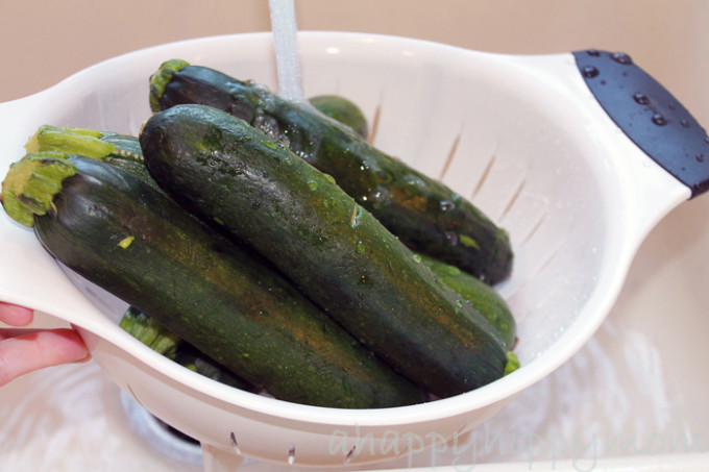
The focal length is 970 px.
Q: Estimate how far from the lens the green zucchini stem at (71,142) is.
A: approx. 0.424 meters
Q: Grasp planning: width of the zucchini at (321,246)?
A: approx. 0.042 meters
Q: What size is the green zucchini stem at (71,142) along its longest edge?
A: approx. 0.038 meters
